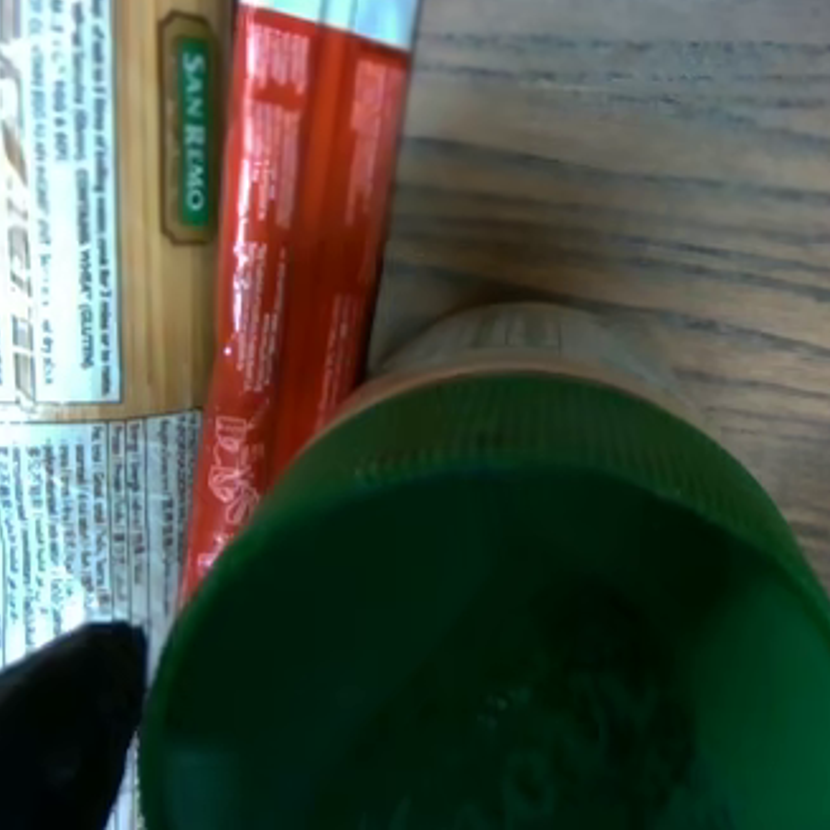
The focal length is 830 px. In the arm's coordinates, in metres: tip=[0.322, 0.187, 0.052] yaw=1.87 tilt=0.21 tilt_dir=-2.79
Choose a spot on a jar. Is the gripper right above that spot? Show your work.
Jar: pixel (506, 628)
Where the gripper would land: (508, 671)
Offset right in the image: about 0.001 m
Offset up in the image: about 0.019 m
Image right, in the arm's axes = (cos(yaw), sin(yaw)) = (cos(1.87), sin(1.87)) = (-0.295, 0.956)
Image up, in the arm's axes = (-sin(yaw), cos(yaw)) = (-0.956, -0.295)
Move = offset right * image right + offset up * image up = 0.001 * (-0.295, 0.956) + 0.019 * (-0.956, -0.295) = (-0.018, -0.005) m
New position = tip + move = (0.322, 0.187) + (-0.018, -0.005) = (0.304, 0.182) m
Distance to move = sqrt((-0.018)^2 + (-0.005)^2) = 0.019 m
Lined up (within 0.02 m)? 0.019 < 0.02, so yes
